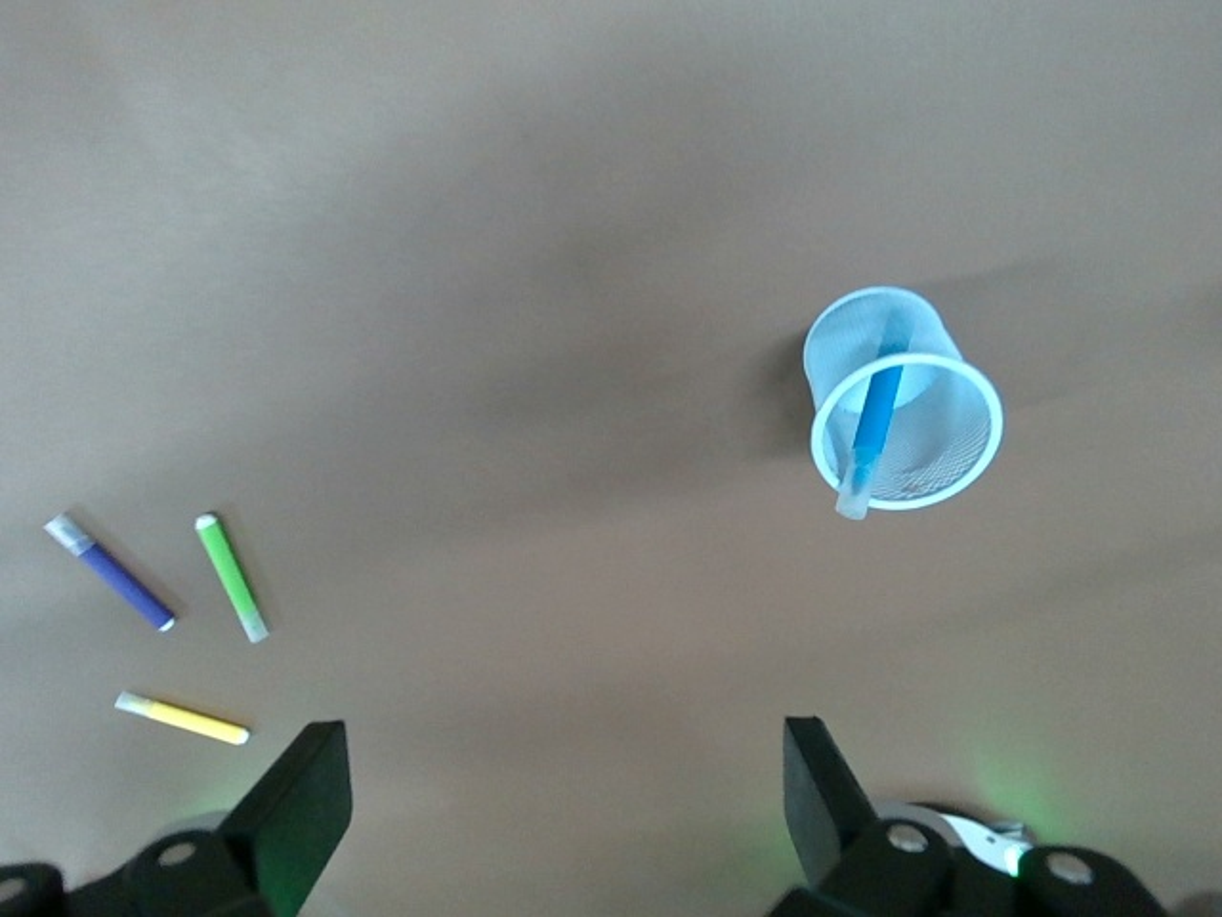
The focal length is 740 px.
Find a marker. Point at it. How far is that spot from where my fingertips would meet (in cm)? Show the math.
Where the fingertips would meet: pixel (566, 730), depth: about 16.4 cm
Marker: pixel (62, 526), depth: about 61.6 cm
Ahead = object depth - fingertip depth = 61.6 - 16.4 = 45.2 cm
Right of the fingertips: about -45.5 cm
Down from the fingertips: about -0.5 cm
Total distance = sqrt(ahead^2 + right^2 + down^2) = sqrt(45.2^2 + (-45.5)^2 + (-0.5)^2) = 64.1 cm
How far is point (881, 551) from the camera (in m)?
0.520
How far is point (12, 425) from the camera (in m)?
0.572
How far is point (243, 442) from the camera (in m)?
0.548
